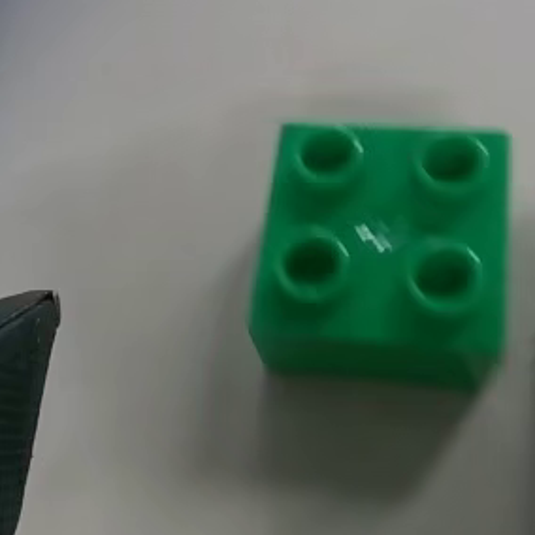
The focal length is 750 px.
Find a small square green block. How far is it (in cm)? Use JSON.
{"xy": [379, 283], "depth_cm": 9.4}
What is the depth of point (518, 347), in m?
0.105
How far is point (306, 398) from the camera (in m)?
0.109
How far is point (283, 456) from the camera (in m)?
0.105
